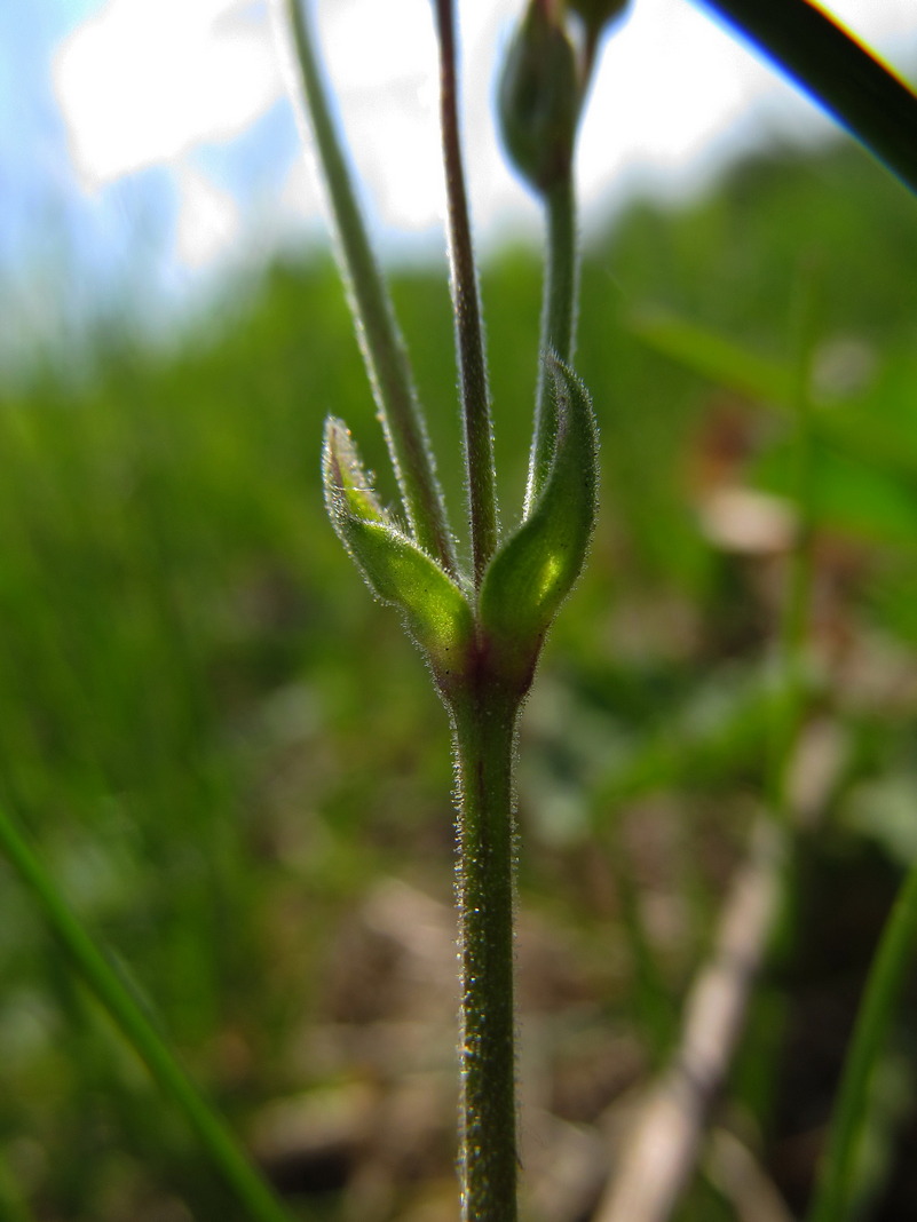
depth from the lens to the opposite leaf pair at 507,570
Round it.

Depth: 6 centimetres.

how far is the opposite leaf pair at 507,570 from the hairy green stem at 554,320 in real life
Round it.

1 centimetre

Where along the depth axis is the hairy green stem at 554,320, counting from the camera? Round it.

I'd estimate 6 centimetres.

